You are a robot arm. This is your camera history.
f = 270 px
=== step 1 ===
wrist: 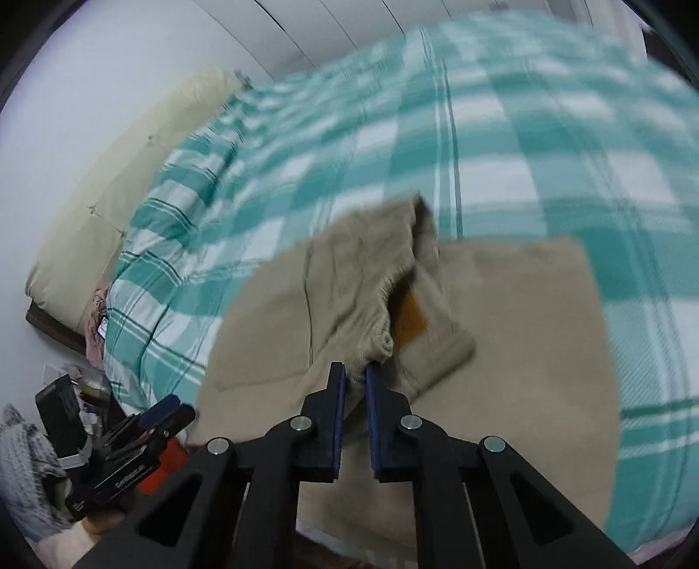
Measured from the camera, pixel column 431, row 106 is 33.3 centimeters away.
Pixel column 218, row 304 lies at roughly 38.0 centimeters from the camera.
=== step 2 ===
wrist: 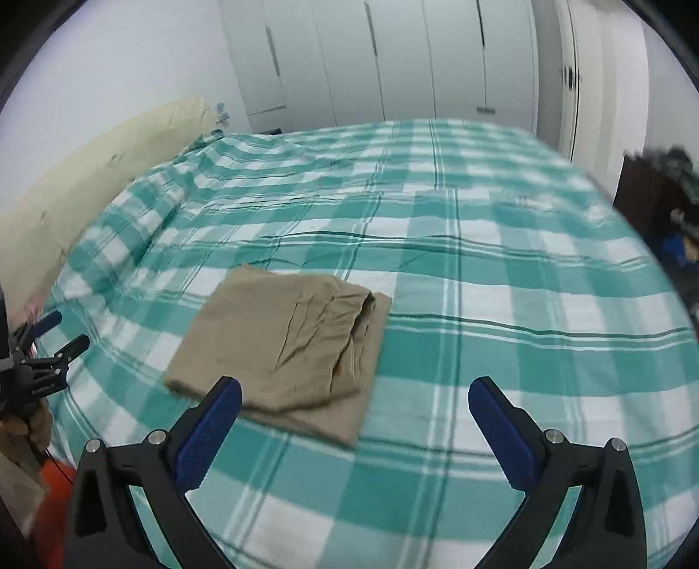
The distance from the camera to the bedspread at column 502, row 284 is 36.6 centimeters.
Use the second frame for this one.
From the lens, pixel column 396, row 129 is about 106.9 centimeters away.
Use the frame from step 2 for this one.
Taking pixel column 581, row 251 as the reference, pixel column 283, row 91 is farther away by 125.9 centimeters.
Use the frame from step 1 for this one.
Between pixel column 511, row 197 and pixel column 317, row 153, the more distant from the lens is pixel column 317, row 153.
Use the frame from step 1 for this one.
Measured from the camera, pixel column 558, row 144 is 19.1 centimeters away.
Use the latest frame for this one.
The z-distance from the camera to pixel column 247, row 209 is 69.8 centimeters.
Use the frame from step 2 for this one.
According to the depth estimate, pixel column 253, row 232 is 59.5 centimeters from the camera.
